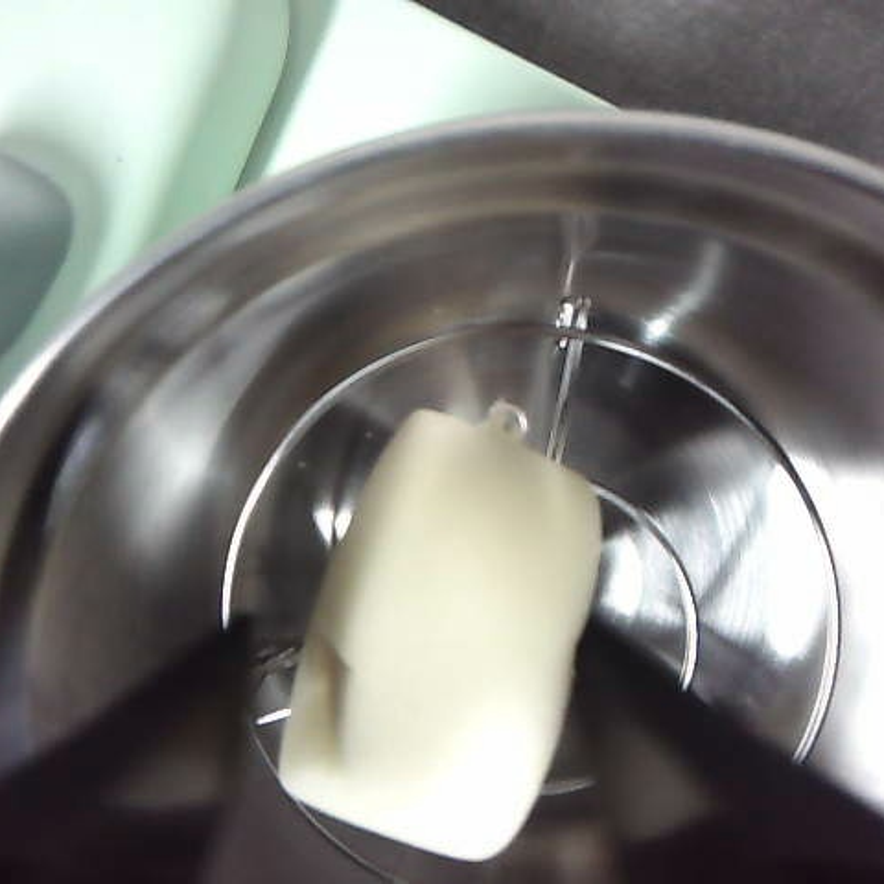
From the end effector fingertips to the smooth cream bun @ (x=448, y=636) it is 0.6 inches.
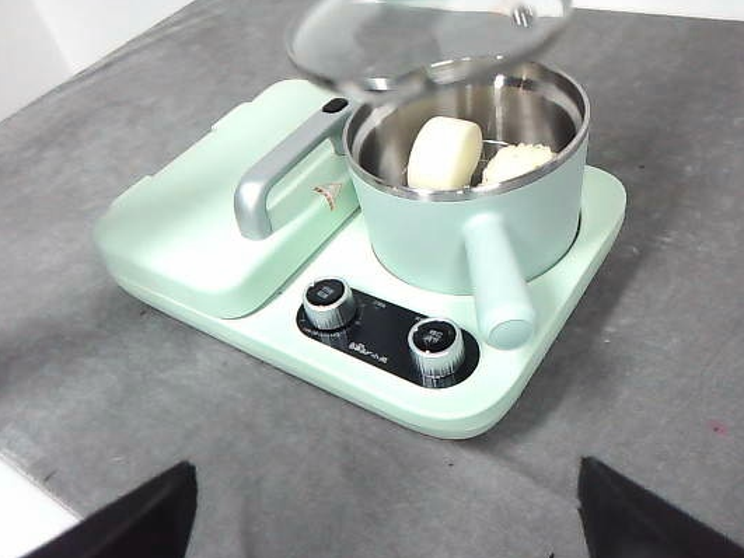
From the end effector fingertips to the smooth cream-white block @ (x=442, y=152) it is 13.2 inches.
